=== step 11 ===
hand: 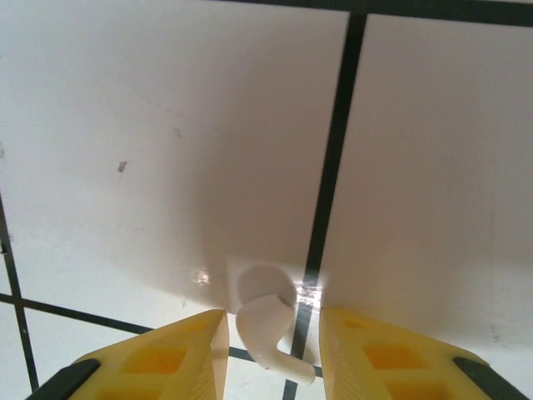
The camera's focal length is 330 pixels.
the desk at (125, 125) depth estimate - 86 millimeters
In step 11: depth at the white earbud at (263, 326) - 92 millimeters
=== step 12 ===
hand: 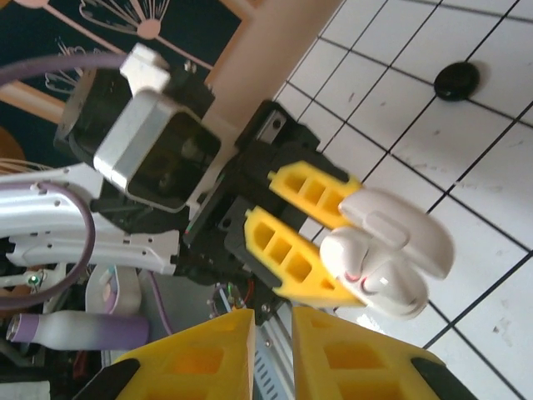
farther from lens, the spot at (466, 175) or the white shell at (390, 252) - the spot at (466, 175)
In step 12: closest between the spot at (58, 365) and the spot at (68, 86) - the spot at (68, 86)
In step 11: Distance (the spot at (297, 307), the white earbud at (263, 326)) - 11 millimeters
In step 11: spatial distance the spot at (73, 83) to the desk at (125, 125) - 17 millimeters
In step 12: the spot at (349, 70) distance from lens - 542 millimeters
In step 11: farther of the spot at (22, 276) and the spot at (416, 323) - the spot at (22, 276)
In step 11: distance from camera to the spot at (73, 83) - 84 millimeters
